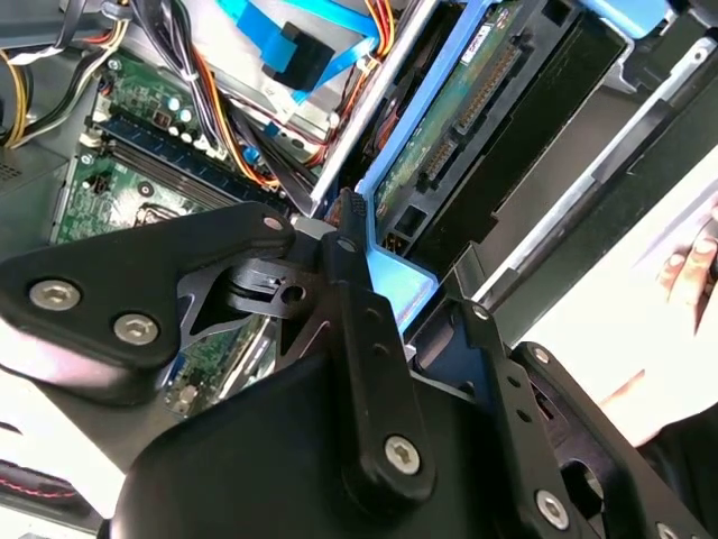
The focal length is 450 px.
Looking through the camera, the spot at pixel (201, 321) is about 10.3 centimetres away.
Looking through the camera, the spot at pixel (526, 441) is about 8.0 centimetres away.
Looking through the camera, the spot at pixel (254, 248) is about 10.1 centimetres away.
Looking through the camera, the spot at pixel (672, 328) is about 35.4 centimetres away.
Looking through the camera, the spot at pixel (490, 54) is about 12.9 centimetres away.
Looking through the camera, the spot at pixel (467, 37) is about 13.5 centimetres away.
